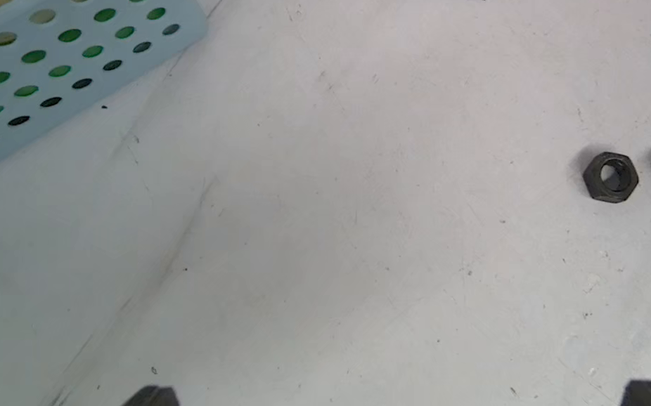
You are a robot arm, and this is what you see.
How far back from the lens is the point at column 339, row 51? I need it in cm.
Around 23.4 centimetres.
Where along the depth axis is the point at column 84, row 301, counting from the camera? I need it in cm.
Around 23.2 centimetres.
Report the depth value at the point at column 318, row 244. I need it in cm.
Around 22.6 centimetres.
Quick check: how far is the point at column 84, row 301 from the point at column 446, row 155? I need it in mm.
Around 176 millimetres.
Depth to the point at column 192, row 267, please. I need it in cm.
Around 23.0 centimetres.
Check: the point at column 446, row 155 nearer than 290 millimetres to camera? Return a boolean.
True
